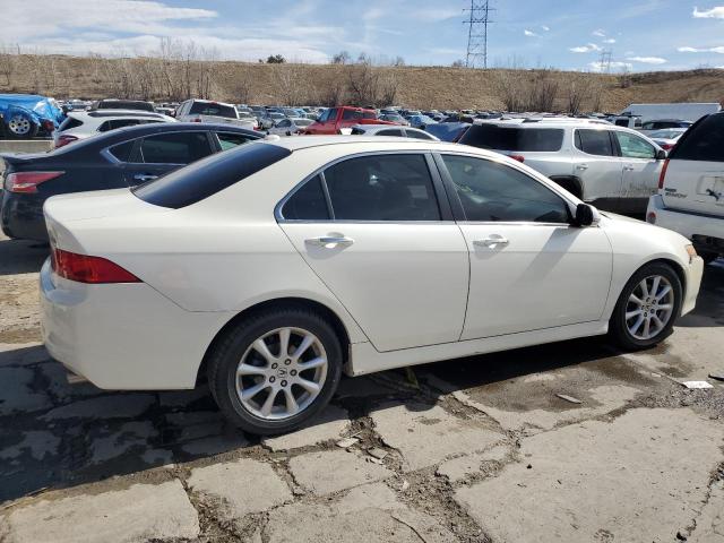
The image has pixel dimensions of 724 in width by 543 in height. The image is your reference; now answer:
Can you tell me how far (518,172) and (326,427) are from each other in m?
2.15

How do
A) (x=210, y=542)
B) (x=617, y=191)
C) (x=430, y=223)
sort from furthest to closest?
(x=617, y=191)
(x=430, y=223)
(x=210, y=542)

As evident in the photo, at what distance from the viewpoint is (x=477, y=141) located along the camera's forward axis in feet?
31.3

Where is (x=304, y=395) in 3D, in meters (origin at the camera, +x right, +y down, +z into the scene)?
(-0.33, 0.71, 3.40)

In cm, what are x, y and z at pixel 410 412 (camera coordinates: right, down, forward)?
(30, 87, 367)

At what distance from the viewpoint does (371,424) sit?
351cm

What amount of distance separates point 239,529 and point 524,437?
1.71 metres

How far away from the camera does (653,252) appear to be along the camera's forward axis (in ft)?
14.8

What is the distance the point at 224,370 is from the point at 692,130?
5.93 metres

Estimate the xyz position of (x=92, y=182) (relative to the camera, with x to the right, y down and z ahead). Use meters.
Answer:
(-2.89, -0.95, 6.36)

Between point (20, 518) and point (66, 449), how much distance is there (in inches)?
22.2

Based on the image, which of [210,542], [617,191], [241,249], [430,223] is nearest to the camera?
[210,542]

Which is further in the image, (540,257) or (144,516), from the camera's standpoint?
(540,257)

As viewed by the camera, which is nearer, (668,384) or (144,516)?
(144,516)

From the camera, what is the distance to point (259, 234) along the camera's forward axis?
314 cm

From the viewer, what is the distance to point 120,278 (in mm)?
2859

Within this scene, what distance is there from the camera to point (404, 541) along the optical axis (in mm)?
2555

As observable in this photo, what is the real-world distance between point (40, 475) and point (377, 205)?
2.26 metres

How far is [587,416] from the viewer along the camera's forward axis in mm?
3711

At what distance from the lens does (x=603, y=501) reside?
2879 millimetres

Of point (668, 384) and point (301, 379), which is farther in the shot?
point (668, 384)

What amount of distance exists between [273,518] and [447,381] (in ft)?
5.90

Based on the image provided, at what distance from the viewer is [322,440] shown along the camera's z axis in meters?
3.32
